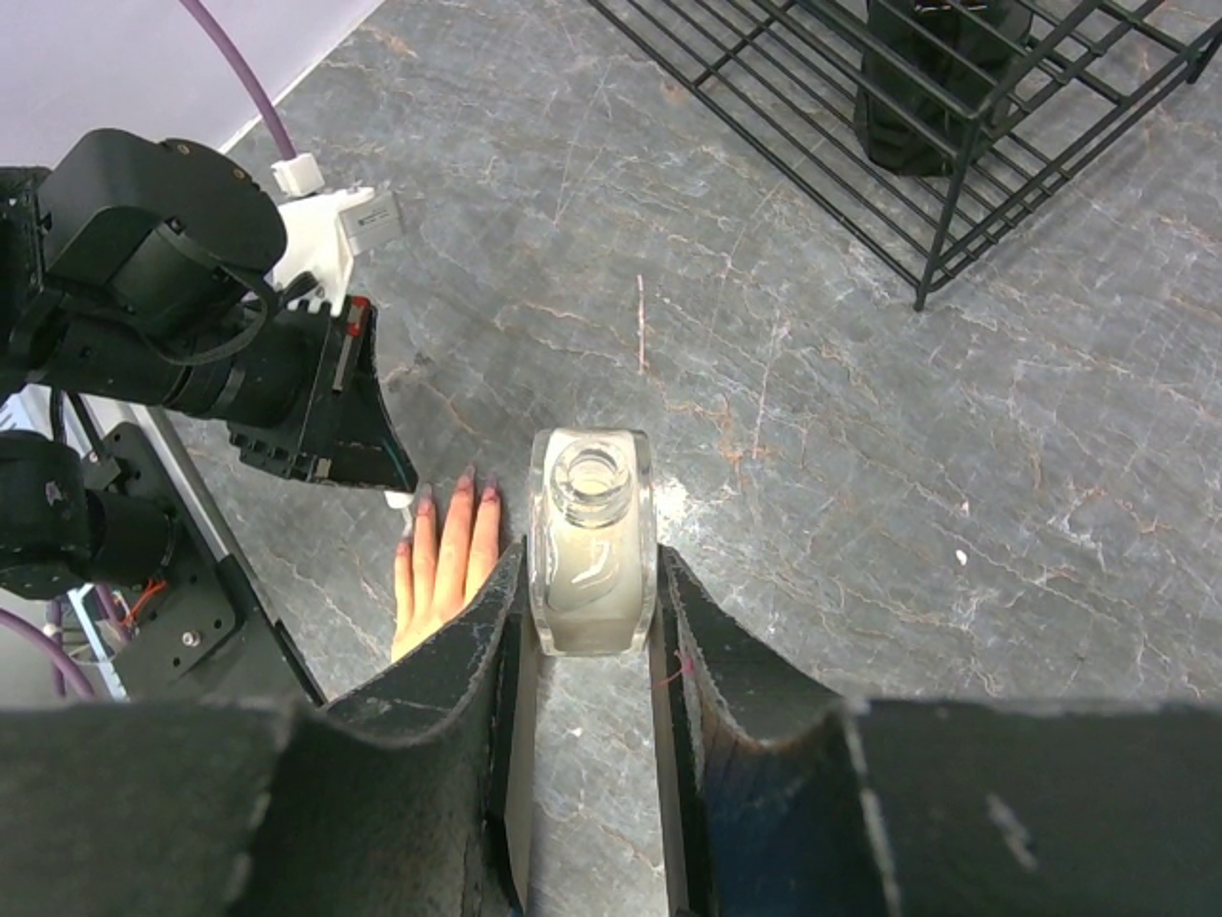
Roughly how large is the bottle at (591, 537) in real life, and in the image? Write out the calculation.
Actual size: about 3.9 cm
Endpoints: (591, 430), (591, 654)
Size in pixels = 654 - 430 = 224 px
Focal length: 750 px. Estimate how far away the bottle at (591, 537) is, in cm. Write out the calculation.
Depth = focal length * actual size / size in pixels = 750 * 3.9 / 224 = 13.1 cm
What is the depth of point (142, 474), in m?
0.552
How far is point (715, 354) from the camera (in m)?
0.460
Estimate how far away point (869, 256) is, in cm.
44.7
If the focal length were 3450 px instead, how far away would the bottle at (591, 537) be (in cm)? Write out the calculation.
Depth = focal length * actual size / size in pixels = 3450 * 3.9 / 224 = 60.1 cm
